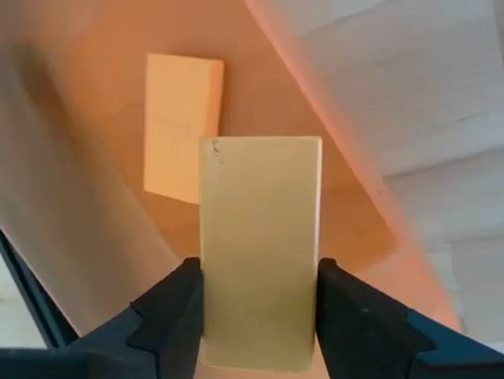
From the gripper's perspective, how far above or below its aim is the orange block @ column 259, row 250?
Up by 1.6 centimetres.
The orange block @ column 259, row 250 — depth?
9.2 centimetres.
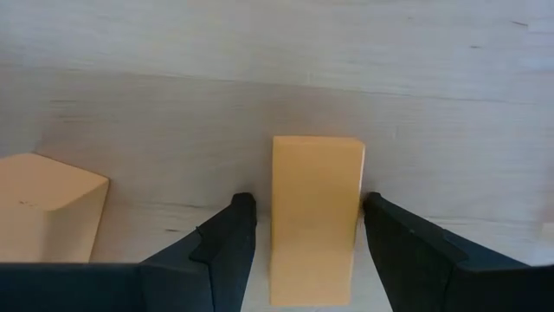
The small orange block @ column 316, row 216 — depth?
9.3 centimetres.
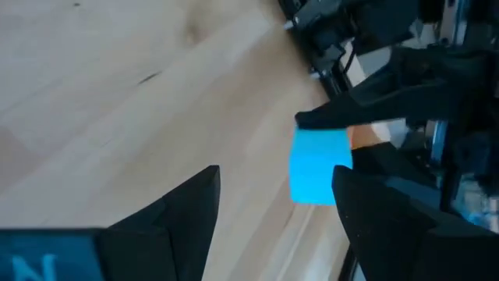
The block @ column 320, row 165 — depth?
12.9 centimetres.
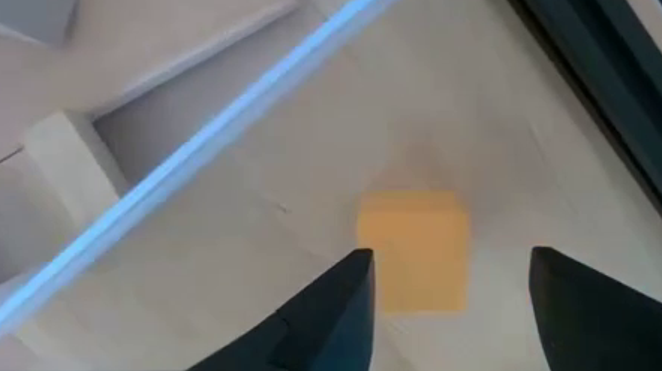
The orange block @ column 414, row 250 — depth?
13.5 centimetres.
